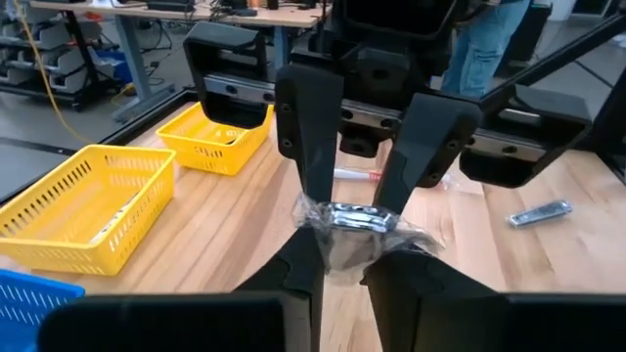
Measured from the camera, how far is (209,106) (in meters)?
0.176

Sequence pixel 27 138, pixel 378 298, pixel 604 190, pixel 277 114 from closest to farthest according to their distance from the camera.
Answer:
pixel 378 298, pixel 277 114, pixel 604 190, pixel 27 138

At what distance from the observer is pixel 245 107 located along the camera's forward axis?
18.3 centimetres

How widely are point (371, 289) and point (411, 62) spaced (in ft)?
0.337

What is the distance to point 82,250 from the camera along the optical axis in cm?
25.7

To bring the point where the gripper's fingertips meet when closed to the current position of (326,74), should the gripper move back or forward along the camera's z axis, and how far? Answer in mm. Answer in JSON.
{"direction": "forward", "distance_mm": 23}

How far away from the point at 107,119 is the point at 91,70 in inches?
19.69

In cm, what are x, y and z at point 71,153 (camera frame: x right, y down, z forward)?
(-156.2, -16.7, 200.9)

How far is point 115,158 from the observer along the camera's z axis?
14.84 inches

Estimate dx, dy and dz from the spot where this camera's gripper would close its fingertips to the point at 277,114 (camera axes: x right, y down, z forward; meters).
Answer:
(-0.029, -0.050, 0.044)

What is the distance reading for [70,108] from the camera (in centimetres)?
253.7

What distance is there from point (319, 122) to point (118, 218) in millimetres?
231

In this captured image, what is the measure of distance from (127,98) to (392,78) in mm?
3149

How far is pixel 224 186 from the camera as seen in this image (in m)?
0.407

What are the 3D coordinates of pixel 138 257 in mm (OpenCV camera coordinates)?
(-176, 78, 312)

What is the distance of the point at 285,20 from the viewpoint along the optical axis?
1754mm

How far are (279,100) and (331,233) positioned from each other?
81mm

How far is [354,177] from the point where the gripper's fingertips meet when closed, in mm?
320

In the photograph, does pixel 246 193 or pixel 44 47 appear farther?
pixel 44 47

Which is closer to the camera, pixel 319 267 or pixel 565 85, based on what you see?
pixel 319 267

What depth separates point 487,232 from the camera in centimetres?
35.2

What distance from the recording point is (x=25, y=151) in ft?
6.614

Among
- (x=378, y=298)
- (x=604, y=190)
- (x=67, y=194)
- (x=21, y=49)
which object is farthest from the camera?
(x=21, y=49)

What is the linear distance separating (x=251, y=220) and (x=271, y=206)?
0.101 ft

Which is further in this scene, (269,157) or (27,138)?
(27,138)

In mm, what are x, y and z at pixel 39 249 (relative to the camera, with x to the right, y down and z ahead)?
(-229, 59, 260)

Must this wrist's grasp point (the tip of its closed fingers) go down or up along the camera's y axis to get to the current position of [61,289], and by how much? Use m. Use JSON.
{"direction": "down", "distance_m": 0.058}
